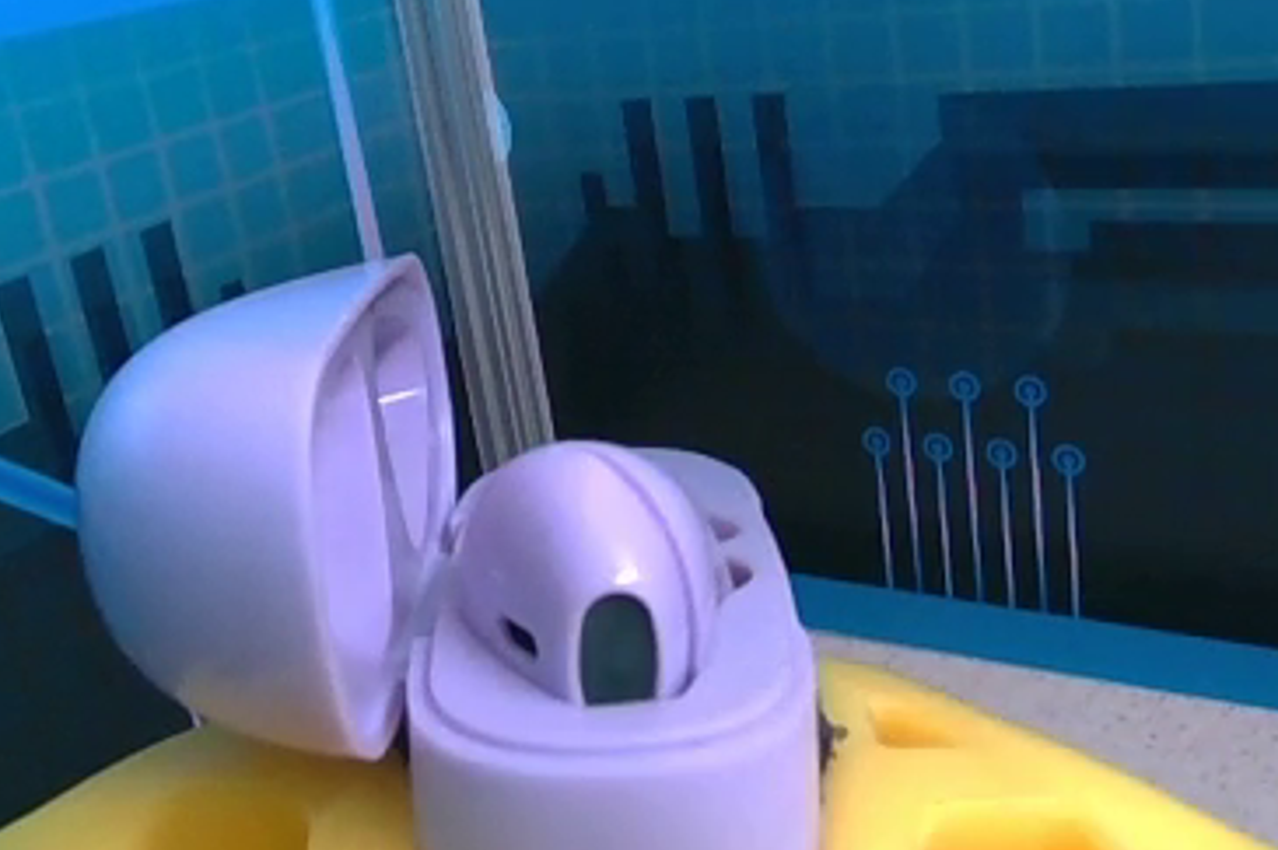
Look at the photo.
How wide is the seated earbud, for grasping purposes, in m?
0.013 meters.
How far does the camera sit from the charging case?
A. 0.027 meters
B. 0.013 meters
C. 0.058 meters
C
